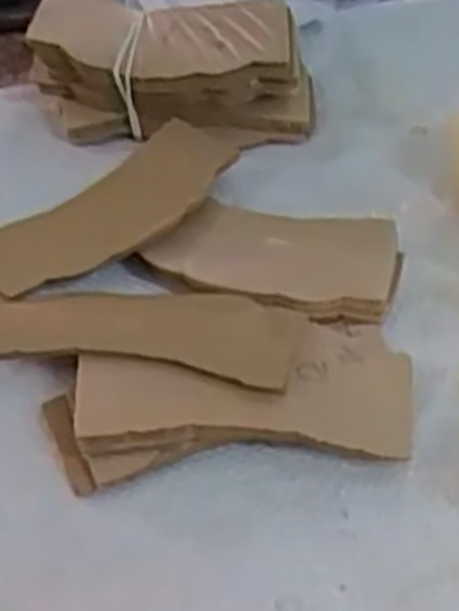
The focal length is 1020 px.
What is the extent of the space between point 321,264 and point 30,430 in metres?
0.12

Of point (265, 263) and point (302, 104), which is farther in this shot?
point (302, 104)

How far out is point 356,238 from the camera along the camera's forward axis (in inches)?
15.77

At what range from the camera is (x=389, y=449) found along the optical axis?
1.095 ft

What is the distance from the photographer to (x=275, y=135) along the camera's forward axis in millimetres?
460

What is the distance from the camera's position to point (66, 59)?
44.1 centimetres

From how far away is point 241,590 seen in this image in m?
0.31

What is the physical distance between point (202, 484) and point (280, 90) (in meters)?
0.19

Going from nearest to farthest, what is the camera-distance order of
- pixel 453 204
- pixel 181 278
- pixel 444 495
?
pixel 444 495 → pixel 181 278 → pixel 453 204

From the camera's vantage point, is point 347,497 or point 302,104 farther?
point 302,104

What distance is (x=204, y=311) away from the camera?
37.5cm

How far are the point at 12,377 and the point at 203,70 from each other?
16.0 centimetres

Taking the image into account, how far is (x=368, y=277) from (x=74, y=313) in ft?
0.36

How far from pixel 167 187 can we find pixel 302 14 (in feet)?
0.48

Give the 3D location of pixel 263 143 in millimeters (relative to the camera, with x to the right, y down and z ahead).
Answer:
(15, -73, 457)

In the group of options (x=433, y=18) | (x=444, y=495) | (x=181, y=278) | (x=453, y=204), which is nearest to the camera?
(x=444, y=495)

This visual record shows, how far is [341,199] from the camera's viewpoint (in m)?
0.45

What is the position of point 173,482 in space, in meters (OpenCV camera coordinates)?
(-0.018, 0.058, 0.338)

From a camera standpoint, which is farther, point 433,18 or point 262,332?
point 433,18

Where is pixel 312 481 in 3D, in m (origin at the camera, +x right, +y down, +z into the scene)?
(0.028, 0.059, 0.342)

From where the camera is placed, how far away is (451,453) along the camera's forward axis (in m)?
0.35

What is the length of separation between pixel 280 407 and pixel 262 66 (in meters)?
0.17

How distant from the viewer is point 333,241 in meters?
0.40
